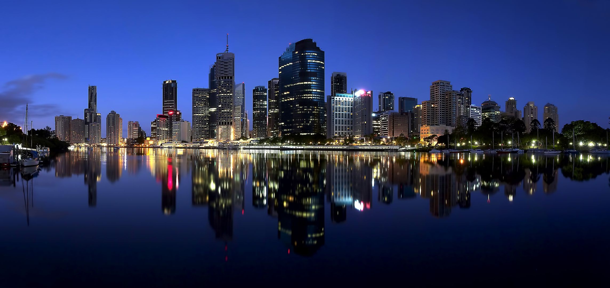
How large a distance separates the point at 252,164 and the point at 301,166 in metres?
7.47

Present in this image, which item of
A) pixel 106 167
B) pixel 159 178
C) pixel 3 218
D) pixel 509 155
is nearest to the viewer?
pixel 3 218

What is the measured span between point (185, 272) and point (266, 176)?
21.0 metres

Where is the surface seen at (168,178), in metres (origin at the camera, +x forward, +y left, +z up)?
(27.62, 10.43, -2.63)

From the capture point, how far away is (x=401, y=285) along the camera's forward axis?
6777 mm

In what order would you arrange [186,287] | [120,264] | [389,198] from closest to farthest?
1. [186,287]
2. [120,264]
3. [389,198]

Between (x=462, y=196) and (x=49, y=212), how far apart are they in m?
18.0

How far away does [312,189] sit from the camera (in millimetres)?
20375

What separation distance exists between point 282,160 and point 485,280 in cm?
5190

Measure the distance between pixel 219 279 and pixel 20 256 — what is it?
17.4ft

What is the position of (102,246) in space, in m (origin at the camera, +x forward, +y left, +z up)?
(9.48, 5.29, -2.67)

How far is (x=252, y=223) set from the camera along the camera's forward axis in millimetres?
12133

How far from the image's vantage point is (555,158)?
64312mm

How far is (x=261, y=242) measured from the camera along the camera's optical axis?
9.73 metres

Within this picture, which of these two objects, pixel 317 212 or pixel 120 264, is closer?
pixel 120 264

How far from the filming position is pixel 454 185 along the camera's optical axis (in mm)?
22109

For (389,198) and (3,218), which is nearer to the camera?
(3,218)

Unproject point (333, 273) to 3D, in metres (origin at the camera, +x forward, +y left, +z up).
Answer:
(7.44, -0.59, -2.65)

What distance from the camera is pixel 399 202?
1612cm

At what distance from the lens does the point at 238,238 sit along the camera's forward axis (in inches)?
404

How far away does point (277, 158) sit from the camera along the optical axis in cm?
6806

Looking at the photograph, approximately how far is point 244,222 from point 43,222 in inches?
270
